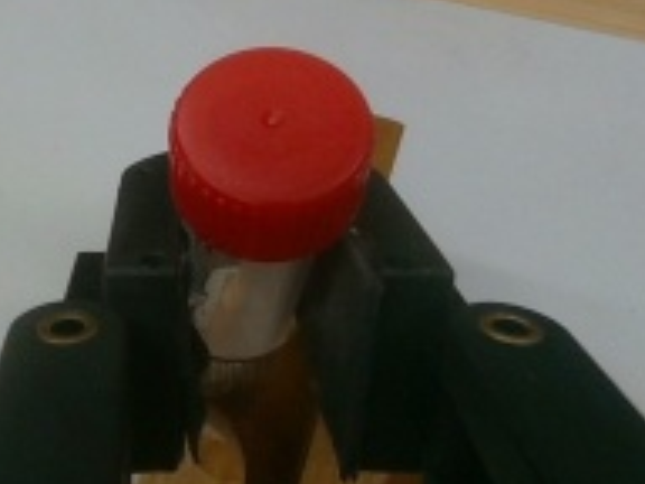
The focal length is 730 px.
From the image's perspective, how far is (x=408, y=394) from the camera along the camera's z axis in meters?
0.082

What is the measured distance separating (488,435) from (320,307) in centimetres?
2.9

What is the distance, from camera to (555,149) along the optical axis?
256 millimetres

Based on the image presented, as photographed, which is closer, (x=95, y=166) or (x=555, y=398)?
(x=555, y=398)

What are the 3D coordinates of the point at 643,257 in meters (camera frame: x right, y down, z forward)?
(0.090, 0.003, 0.235)

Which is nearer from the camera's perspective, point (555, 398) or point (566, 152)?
point (555, 398)

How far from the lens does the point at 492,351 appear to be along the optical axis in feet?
0.238

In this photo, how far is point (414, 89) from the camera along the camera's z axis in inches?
10.50

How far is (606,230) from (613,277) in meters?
0.017

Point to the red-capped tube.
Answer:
(273, 156)

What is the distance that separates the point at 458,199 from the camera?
0.788ft

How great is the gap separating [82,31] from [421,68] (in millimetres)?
129

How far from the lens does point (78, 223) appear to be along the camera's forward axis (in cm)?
21.9

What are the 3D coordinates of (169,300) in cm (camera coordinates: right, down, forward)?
(-1.6, 0.6, 7.5)

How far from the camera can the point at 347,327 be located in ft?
0.274

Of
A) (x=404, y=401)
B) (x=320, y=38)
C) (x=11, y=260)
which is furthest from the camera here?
(x=320, y=38)

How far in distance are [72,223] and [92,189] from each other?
1.4cm

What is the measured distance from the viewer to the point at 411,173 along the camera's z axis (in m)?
0.244
